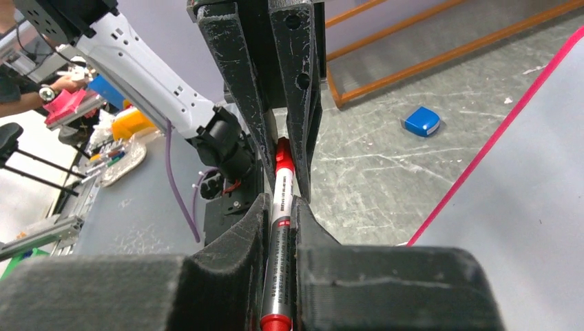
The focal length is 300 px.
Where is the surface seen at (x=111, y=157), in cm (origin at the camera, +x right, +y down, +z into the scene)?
(-54.2, -1.9, 86.5)

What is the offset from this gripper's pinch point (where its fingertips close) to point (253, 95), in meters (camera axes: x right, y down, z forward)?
(-0.020, -0.058, 0.023)

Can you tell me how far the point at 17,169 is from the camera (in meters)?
2.290

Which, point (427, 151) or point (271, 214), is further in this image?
point (427, 151)

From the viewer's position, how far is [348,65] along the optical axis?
0.687 metres

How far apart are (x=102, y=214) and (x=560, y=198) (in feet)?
2.789

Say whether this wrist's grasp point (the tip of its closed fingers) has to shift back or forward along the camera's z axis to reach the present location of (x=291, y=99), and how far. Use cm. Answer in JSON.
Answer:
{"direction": "forward", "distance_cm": 2.5}

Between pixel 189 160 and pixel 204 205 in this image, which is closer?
pixel 204 205

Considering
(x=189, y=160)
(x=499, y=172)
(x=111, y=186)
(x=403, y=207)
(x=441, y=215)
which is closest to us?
(x=499, y=172)

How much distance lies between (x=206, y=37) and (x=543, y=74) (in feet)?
0.726

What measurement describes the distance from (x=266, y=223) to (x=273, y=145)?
0.085 m

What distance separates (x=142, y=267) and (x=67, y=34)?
46.1 cm

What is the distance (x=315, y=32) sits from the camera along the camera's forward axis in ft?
0.565

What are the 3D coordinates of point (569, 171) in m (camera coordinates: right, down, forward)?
(0.169, 0.004, 0.183)

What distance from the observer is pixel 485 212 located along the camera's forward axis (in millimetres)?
241

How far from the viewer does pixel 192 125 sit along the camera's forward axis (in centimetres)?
46.8

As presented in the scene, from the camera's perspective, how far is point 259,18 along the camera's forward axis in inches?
6.34

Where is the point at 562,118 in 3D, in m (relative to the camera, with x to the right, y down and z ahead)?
(0.170, -0.029, 0.189)

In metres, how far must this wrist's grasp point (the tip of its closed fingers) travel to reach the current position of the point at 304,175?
0.046

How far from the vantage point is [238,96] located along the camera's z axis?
17.3cm

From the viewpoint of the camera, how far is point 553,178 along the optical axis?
0.635 feet

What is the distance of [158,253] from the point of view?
567 mm

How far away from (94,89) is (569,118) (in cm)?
107.4

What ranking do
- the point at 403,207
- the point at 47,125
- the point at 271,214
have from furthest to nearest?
the point at 47,125 → the point at 403,207 → the point at 271,214

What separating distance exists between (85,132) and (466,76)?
62.50 inches

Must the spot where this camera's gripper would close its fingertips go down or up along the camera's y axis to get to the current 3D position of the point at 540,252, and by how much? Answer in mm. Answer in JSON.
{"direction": "down", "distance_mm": 41}

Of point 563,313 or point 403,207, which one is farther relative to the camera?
point 403,207
